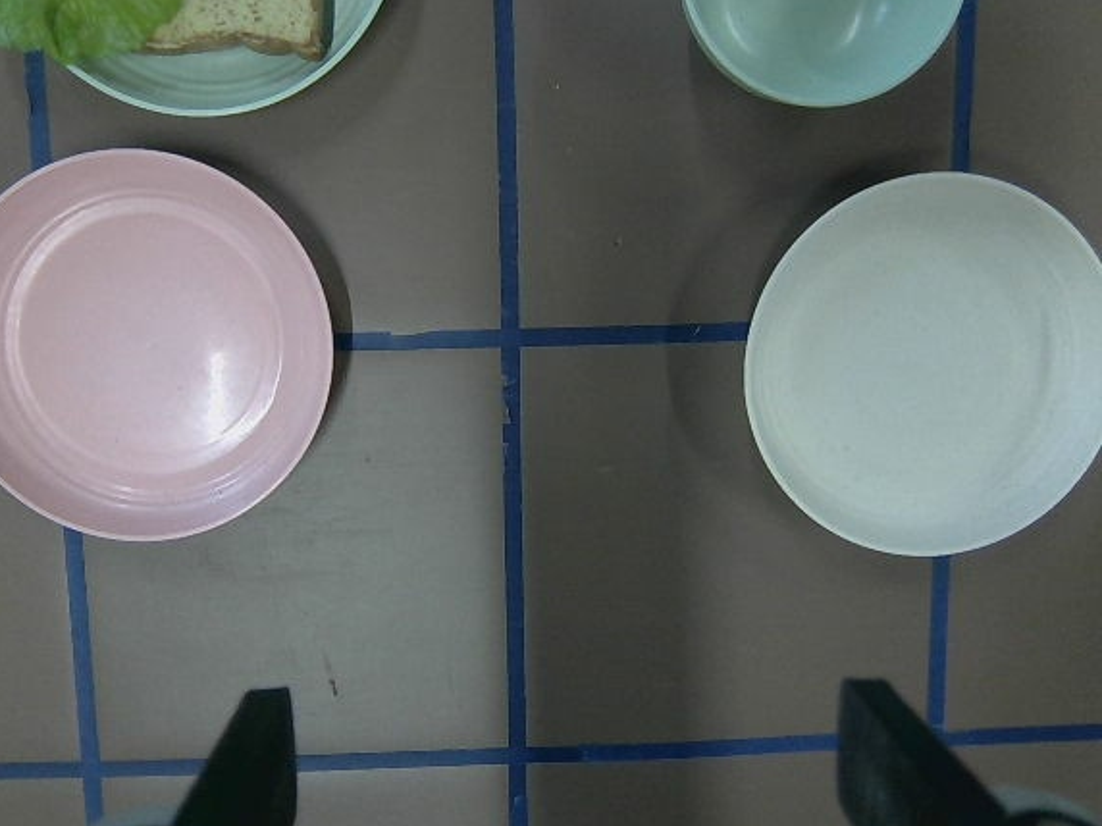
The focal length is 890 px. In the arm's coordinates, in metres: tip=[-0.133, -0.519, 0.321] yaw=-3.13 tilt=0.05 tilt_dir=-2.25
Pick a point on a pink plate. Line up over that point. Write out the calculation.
Pink plate: pixel (135, 328)
Spot straight below the gripper: (500, 443)
Error right in the picture: about -0.192 m
Error up in the picture: about 0.067 m
Picture right, in the arm's axes = (cos(yaw), sin(yaw)) = (cos(-3.13), sin(-3.13)) = (-1.000, -0.012)
Picture up, in the arm's axes = (-sin(yaw), cos(yaw)) = (0.012, -1.000)
Move = error right * picture right + error up * picture up = -0.192 * (-1.000, -0.012) + 0.067 * (0.012, -1.000) = (0.193, -0.065) m
Target = tip + move = (-0.133, -0.519) + (0.193, -0.065) = (0.060, -0.584) m
Length of the move = sqrt(0.193^2 + (-0.065)^2) = 0.204 m
Lined up already (within 0.02 m)? 0.204 >= 0.02, so no
